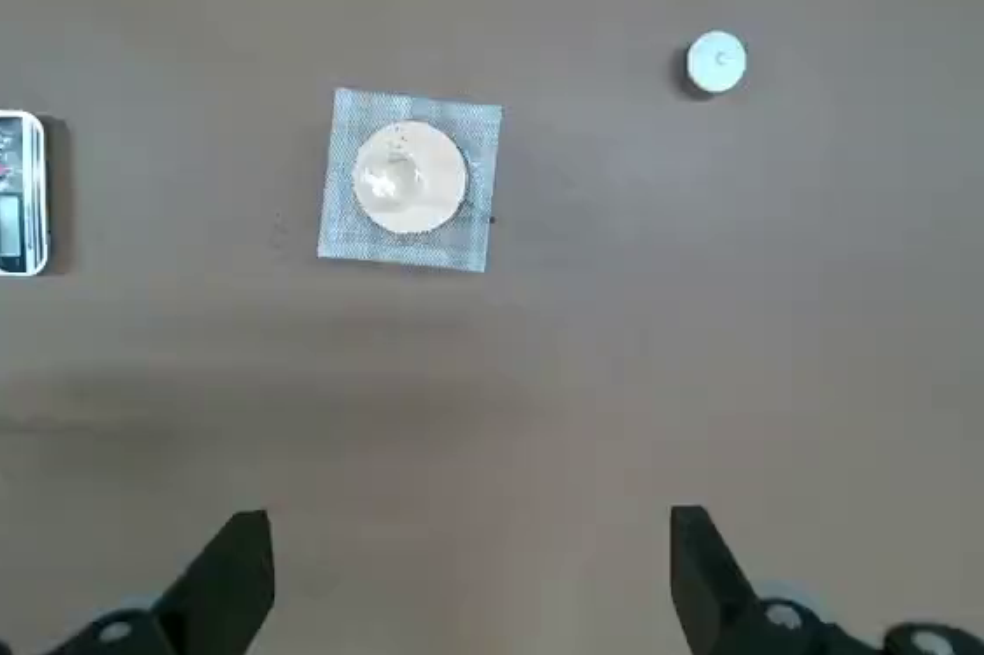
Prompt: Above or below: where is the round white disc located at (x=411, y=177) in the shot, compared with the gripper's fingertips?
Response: Above

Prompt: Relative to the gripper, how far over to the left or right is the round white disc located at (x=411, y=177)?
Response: Left: 6.9 cm

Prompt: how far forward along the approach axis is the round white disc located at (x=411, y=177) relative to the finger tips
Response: 35.8 cm

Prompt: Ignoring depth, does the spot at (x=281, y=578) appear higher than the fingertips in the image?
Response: No

